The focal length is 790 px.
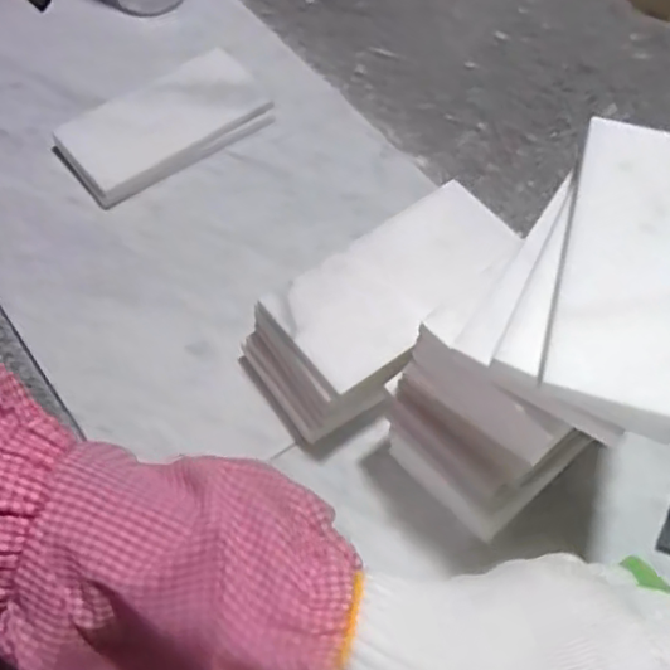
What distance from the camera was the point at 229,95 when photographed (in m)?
0.607

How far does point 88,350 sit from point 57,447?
201 millimetres

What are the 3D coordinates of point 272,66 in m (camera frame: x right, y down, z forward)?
(-0.051, -0.216, 0.636)

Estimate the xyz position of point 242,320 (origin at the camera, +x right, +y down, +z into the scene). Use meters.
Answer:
(-0.061, -0.009, 0.513)

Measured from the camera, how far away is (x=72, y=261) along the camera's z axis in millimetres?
543

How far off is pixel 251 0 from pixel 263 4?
12 millimetres

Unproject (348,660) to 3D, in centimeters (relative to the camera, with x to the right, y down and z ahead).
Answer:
(0.5, 12.0, 28.7)

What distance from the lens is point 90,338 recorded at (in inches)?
20.09

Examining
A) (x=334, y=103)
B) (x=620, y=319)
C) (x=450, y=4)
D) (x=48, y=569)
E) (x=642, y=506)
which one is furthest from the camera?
(x=450, y=4)

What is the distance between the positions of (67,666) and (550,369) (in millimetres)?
222

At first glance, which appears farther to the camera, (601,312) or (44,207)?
(44,207)

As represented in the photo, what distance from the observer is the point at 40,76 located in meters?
0.635

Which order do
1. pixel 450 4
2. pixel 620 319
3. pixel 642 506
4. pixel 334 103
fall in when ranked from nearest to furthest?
pixel 620 319 → pixel 642 506 → pixel 334 103 → pixel 450 4

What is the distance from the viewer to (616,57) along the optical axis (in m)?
0.686

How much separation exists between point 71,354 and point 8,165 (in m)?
0.177

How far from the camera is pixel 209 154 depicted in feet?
1.941

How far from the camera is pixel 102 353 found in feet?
1.656

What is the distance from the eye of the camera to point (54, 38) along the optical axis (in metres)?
0.663

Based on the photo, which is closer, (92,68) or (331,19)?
(92,68)

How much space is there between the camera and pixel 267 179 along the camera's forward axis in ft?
1.908

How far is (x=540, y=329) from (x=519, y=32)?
1.525 ft

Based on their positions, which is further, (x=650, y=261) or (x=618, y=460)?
(x=618, y=460)

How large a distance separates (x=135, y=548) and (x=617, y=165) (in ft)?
0.885
